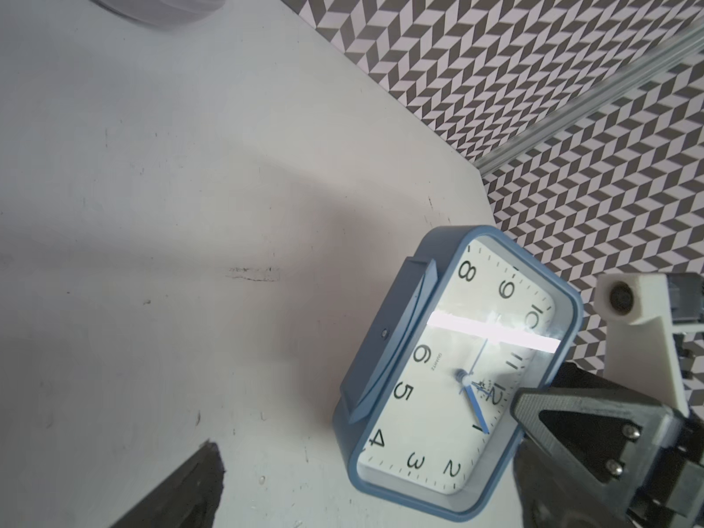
Does the alarm have a width above 6 in?
A: Yes
B: No
B: No
Which way sideways should the alarm move so that it sits halfway across the photo horizontally?
A: left
B: right
A: left
Camera directions only: what left/right, up/down and forward/back move takes the alarm located at x=478, y=320 to the blue casing located at x=416, y=288?
A: left: 1.7 in, up: 0.8 in, back: 0.9 in
B: right: 1.7 in, up: 0.8 in, back: 0.9 in
A: left: 1.7 in, up: 0.8 in, back: 0.9 in
